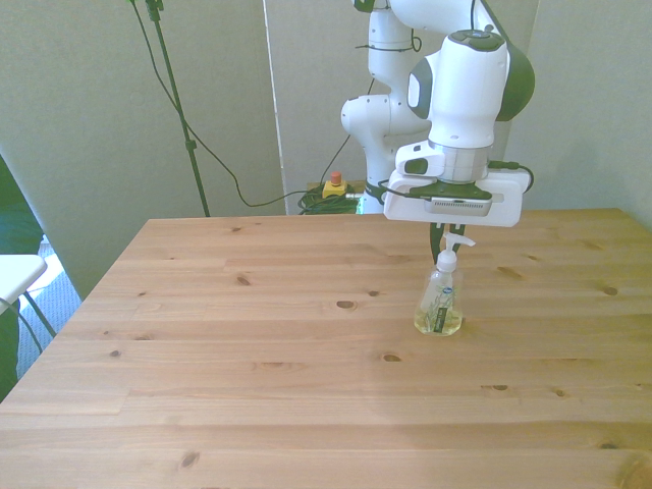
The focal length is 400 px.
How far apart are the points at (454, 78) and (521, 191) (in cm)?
18.7
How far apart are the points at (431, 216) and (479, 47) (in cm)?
23.2
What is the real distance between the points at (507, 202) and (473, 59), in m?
0.206
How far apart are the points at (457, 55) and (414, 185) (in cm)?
17.7
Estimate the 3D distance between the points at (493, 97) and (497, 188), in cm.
13.1
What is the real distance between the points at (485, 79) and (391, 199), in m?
0.198
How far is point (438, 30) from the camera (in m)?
0.700
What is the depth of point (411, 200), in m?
0.598
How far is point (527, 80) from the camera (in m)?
0.565
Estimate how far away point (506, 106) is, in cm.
58.3
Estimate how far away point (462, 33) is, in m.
0.497
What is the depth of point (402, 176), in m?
0.574
